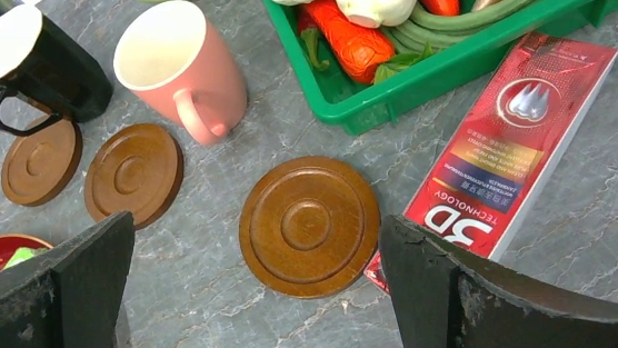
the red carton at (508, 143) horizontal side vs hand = Right
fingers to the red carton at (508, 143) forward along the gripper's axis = 98 millimetres
